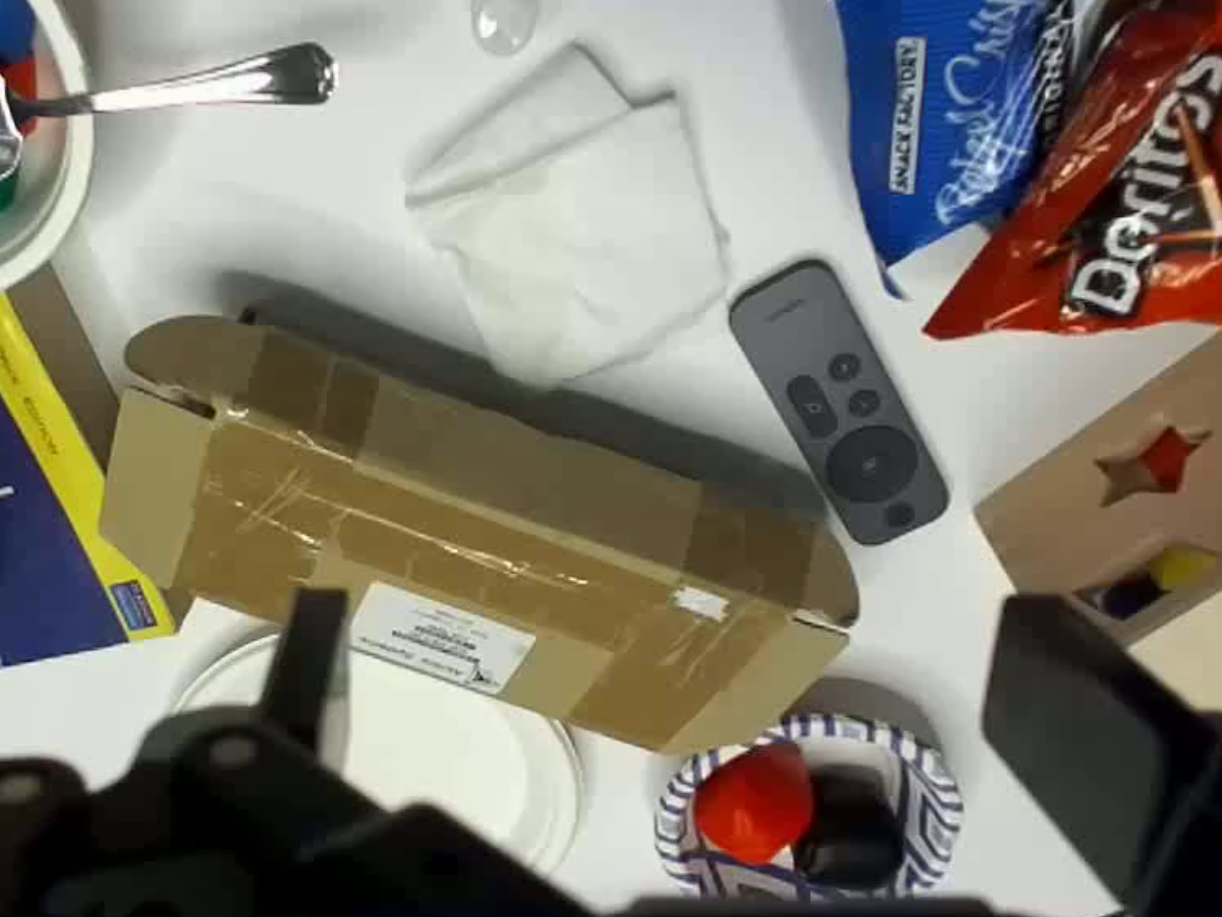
Is the part of the patterned bowl at (932, 773) lost if only the left half of the frame is kept?
yes
Splitting the photo down the middle, which half would be safe to throw away if the part of the patterned bowl at (932, 773) is needed, right or left?
left
